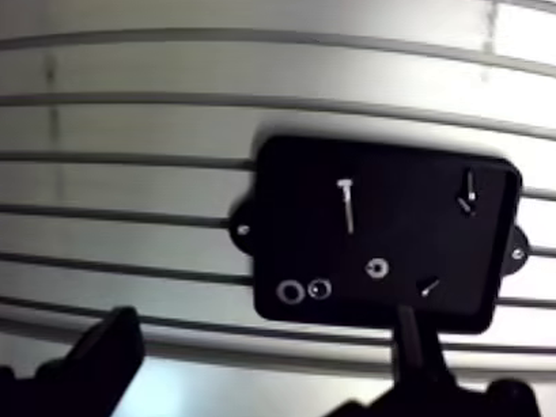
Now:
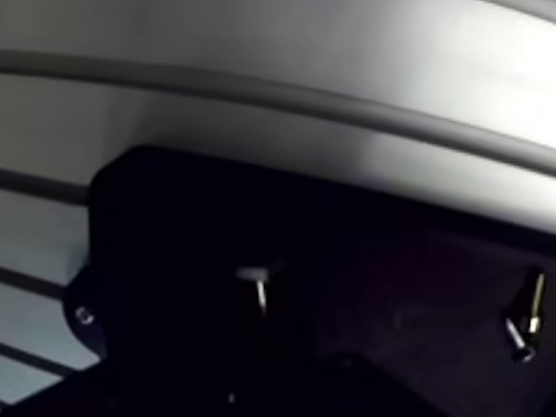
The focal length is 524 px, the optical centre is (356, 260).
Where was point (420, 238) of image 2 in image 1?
[412, 163]
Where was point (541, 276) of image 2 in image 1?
[470, 171]
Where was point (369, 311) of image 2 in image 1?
[393, 203]
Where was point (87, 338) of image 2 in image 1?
[243, 245]
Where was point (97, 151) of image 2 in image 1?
[253, 141]
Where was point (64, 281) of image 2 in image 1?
[227, 216]
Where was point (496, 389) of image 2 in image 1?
[464, 241]
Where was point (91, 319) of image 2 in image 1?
[248, 230]
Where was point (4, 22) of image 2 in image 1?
[195, 79]
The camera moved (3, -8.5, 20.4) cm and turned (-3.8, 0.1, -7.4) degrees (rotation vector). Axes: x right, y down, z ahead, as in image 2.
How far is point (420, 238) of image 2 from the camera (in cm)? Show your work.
Match in image 1: (412, 163)
Lens distortion: small
Without the rotation = (412, 163) rotated by (3.8, -0.1, 7.4) degrees = (426, 135)
Parallax in y = 135 − 238 = -103 px
Pixels from centre = 135 − 260 = -125 px
Depth = (focal length × move down − pixels from centre × move ahead) ÷ parallax = (524 × (-8.5) − (-125) × 20.4) ÷ (-103) = (-4454 − (-2550)) ÷ (-103) = -1904 ÷ (-103) = 18.5 cm
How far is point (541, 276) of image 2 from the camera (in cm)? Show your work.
Match in image 1: (470, 171)
Lens distortion: too large to triangulate
Depth ≈ 17.6 cm
